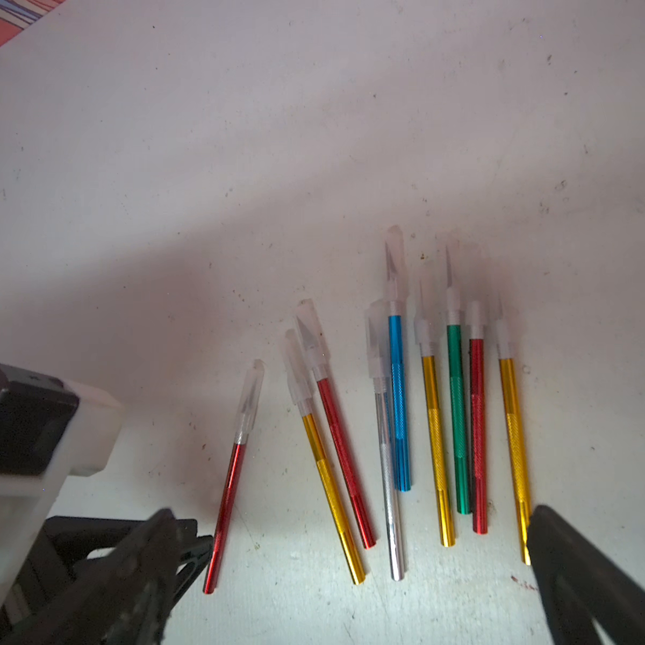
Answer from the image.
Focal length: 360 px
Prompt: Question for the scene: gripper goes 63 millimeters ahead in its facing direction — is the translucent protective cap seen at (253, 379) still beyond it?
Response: Yes.

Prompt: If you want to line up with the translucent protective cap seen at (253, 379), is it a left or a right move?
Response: Left.

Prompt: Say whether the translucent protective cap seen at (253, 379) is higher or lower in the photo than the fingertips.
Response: Higher.

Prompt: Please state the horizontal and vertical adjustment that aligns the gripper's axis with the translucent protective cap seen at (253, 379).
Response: 76 millimeters left, 64 millimeters down.

